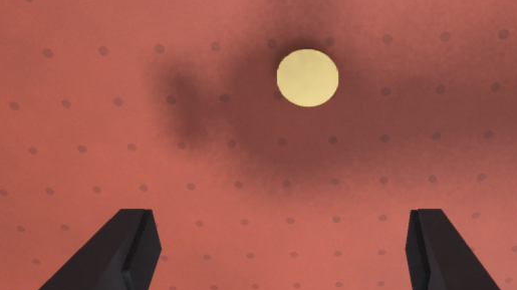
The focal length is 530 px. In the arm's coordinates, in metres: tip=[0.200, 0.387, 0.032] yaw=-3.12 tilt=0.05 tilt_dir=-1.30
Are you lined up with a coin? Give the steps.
Coin: at (307, 76)
Going straight down, the gripper lands at: (295, 104)
Offset right in the picture ≈ 0.004 m
Offset up in the picture ≈ 0.013 m
Picture right, in the arm's axes = (cos(yaw), sin(yaw)) = (cos(-3.12), sin(-3.12)) = (-1.000, -0.022)
Picture up, in the arm's axes = (-sin(yaw), cos(yaw)) = (0.022, -1.000)
Move = offset right × picture right + offset up × picture up = 0.004 × (-1.000, -0.022) + 0.013 × (0.022, -1.000) = (-0.004, -0.013) m
Target = tip + move = (0.200, 0.387) + (-0.004, -0.013) = (0.196, 0.374) m
Length of the move = √((-0.004)² + (-0.013)²) = 0.014 m
Lined up (within 0.02 m)? 0.014 < 0.02, so yes
